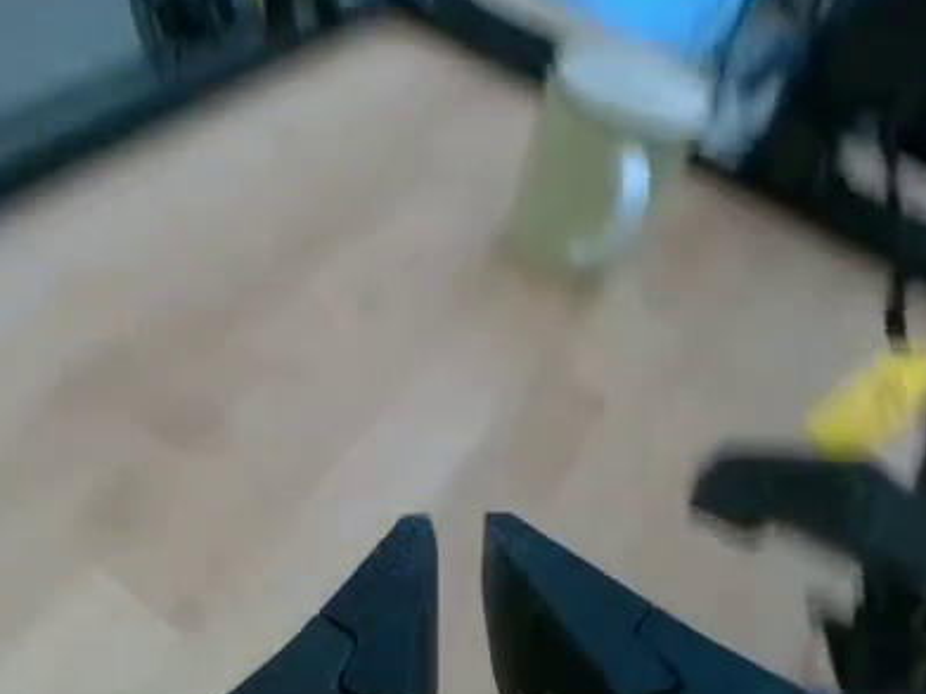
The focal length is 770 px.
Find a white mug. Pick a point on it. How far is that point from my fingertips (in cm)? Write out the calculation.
Where the fingertips would meet: at (454, 538), depth ≈ 11.0 cm
White mug: at (621, 121), depth ≈ 41.1 cm
Ahead = object depth − fingertip depth = 41.1 − 11.0 = 30.1 cm
Right of the fingertips ≈ 11.8 cm
Down from the fingertips ≈ -17.1 cm
Distance = √(ahead² + right² + down²) = √(30.1² + 11.8² + (-17.1)²) = 36.6 cm
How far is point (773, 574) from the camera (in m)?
0.389
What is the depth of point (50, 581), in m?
0.316
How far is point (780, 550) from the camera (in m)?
0.399
